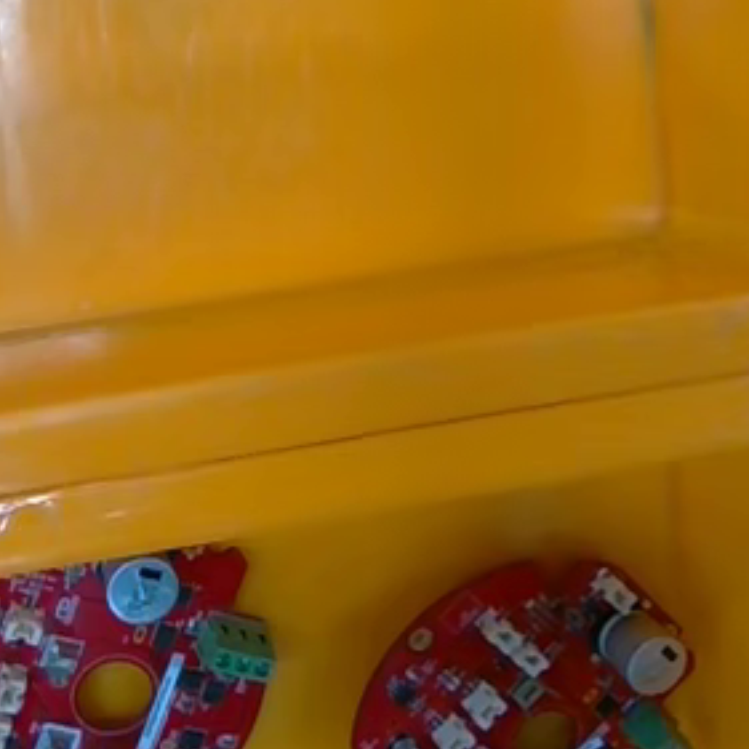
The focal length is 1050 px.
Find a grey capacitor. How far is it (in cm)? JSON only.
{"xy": [641, 651], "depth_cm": 25.0}
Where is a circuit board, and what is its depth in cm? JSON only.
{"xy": [446, 721], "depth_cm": 25.8}
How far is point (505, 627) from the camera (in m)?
0.25
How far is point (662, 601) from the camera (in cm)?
27.5
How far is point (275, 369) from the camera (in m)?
0.19
